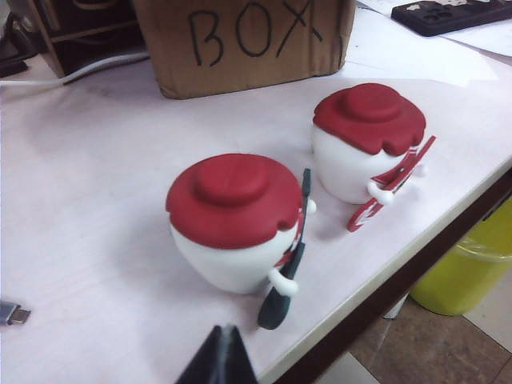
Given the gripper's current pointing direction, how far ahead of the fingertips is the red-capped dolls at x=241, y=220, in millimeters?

67 millimeters

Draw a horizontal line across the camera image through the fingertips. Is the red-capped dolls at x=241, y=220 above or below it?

above

